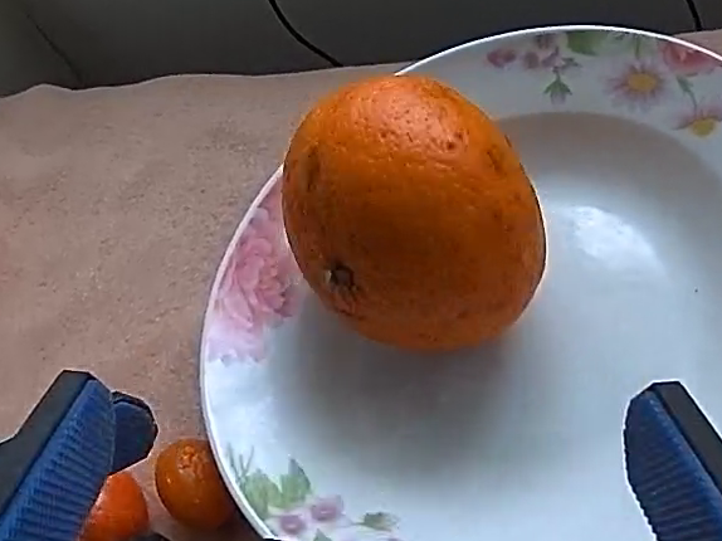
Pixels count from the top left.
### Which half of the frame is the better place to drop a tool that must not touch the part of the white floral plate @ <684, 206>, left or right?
Left

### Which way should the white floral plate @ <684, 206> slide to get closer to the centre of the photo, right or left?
Left

